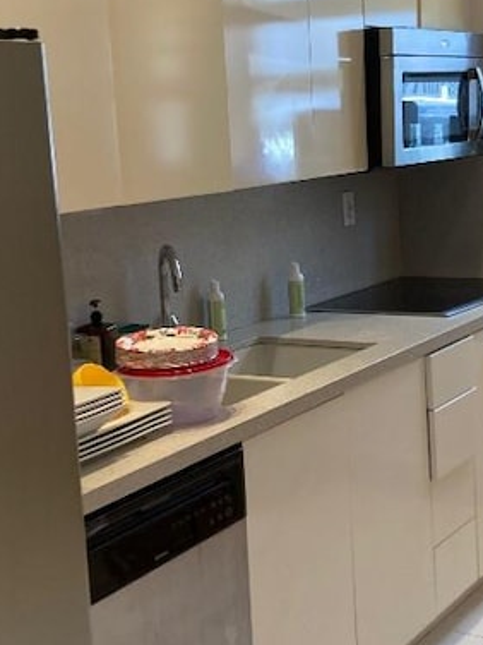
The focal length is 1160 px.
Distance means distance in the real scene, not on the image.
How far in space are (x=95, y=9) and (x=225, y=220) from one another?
106 centimetres

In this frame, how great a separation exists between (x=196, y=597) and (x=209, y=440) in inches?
11.5

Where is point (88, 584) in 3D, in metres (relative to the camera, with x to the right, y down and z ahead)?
(-0.24, 0.41, 1.88)

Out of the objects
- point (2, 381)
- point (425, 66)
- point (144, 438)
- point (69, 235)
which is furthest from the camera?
point (425, 66)

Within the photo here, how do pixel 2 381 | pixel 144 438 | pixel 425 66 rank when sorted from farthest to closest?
pixel 425 66 > pixel 144 438 > pixel 2 381

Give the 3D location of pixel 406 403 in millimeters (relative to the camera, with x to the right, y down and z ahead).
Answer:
(413, 202, 2897)

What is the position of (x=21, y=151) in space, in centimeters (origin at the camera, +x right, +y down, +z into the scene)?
(-31, -24, 165)

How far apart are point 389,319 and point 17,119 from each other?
1793mm

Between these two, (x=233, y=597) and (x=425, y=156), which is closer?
(x=233, y=597)

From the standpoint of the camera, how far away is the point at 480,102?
12.0 feet

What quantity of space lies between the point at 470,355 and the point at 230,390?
826 mm

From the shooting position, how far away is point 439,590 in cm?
311

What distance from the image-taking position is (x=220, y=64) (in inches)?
102

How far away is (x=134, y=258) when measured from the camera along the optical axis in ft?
9.47

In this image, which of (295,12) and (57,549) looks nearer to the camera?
(57,549)

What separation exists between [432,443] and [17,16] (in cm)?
155

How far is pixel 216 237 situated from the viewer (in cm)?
319

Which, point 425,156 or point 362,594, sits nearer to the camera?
point 362,594

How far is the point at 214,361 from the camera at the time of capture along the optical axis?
232 centimetres

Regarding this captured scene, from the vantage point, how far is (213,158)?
260 cm

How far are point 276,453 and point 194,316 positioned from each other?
774 millimetres

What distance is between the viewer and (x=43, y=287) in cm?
171

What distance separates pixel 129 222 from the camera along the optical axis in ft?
9.41
